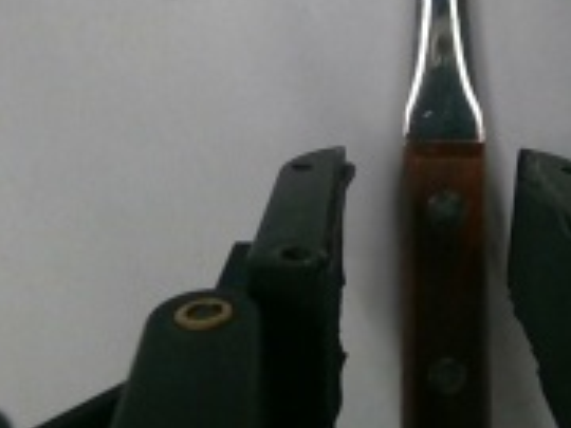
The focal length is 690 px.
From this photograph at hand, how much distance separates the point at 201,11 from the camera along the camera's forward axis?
0.12m

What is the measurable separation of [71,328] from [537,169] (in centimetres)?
8.5

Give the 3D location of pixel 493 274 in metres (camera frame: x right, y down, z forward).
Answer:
(0.029, 0.008, 0.095)

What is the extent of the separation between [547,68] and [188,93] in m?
0.06

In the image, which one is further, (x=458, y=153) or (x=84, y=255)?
(x=84, y=255)

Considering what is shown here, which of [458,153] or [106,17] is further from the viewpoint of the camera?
[106,17]

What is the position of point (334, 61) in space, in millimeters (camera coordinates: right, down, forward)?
(8, -25, 113)

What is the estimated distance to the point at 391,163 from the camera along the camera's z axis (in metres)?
0.11

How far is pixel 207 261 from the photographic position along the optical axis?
122mm

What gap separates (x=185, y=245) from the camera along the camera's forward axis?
12.2cm

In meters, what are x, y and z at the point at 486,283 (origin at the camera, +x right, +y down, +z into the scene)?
(0.027, 0.009, 0.091)

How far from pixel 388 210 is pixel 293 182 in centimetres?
3.2

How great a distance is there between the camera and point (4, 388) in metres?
0.13

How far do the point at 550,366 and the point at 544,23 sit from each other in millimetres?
59

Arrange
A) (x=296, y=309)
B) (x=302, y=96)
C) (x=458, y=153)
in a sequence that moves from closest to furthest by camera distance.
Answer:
(x=296, y=309) < (x=458, y=153) < (x=302, y=96)

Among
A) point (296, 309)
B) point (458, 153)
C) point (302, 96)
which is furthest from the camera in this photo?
point (302, 96)

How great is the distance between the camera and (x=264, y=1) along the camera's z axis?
113 mm

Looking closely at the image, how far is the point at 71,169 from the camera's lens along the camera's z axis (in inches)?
4.84

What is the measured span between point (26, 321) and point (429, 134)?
0.08 m

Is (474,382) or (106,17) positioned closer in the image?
(474,382)

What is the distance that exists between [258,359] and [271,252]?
0.01 meters

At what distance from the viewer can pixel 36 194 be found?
125 mm

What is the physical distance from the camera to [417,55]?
110mm
